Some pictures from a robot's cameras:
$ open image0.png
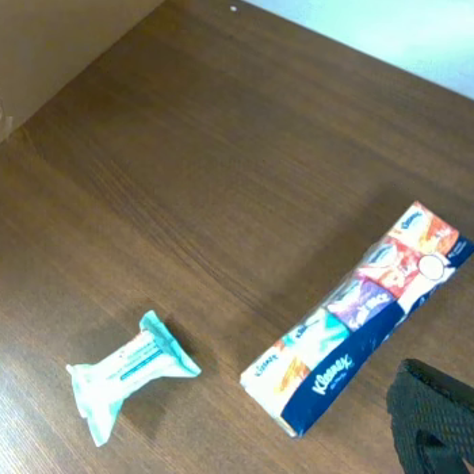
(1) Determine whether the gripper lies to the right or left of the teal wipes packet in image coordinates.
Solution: Right
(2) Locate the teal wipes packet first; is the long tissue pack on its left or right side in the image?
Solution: Right
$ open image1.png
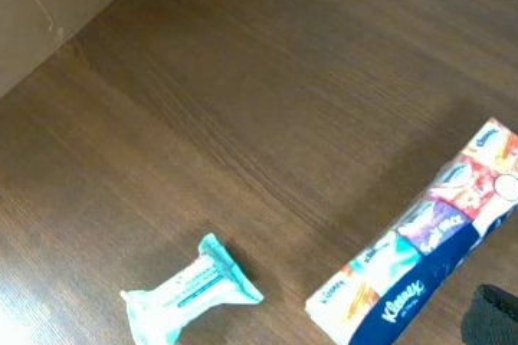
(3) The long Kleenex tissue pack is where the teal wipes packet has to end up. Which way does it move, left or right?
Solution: Right
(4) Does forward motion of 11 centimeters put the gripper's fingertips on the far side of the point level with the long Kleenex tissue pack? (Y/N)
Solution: N
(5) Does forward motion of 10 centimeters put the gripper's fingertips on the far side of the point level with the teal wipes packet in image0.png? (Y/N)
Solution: N
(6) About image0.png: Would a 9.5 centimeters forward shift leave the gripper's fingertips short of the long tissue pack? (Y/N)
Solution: Y
